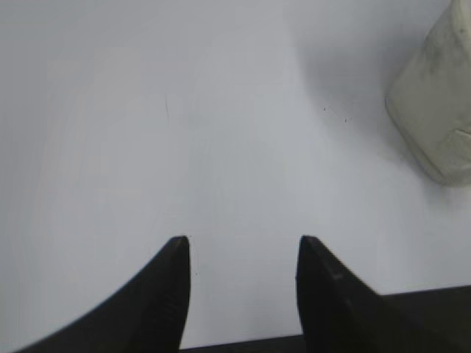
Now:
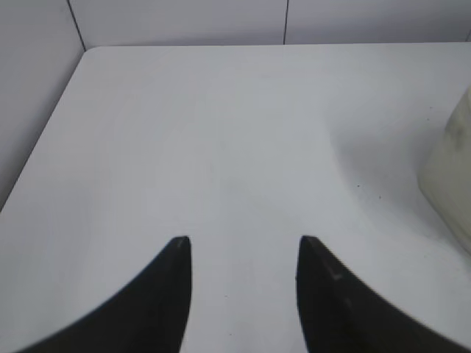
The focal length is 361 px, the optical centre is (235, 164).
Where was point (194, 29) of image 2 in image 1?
out of view
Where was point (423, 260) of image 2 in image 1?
[383, 184]
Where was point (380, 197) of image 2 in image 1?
[345, 119]
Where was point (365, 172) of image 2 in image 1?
[332, 92]
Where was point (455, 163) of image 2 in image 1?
[426, 87]
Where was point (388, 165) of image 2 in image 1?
[355, 82]
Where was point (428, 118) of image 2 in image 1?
[400, 26]
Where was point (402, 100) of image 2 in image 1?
[374, 3]
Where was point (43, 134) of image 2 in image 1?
out of view
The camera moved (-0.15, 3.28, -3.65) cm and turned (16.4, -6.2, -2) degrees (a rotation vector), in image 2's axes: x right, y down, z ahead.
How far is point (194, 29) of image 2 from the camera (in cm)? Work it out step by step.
In image 1: out of view, so can't triangulate
Depth by eye ≈ 71.2 cm
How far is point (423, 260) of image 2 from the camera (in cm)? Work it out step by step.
In image 1: (383, 184)
Lens distortion: small
Corrected for the turn = (383, 184) rotated by (-16.4, 6.2, 2) degrees = (440, 303)
Disparity in y = 303 - 260 = 43 px
Pixels from centre = 303 - 164 = 139 px
Depth = (focal length * move down - pixels from centre * move ahead) / disparity = (361 * 3.28 - 139 * (-3.65)) / 43 = (1184.08 - (-507.35)) / 43 = 1691.43 / 43 = 39.3 cm
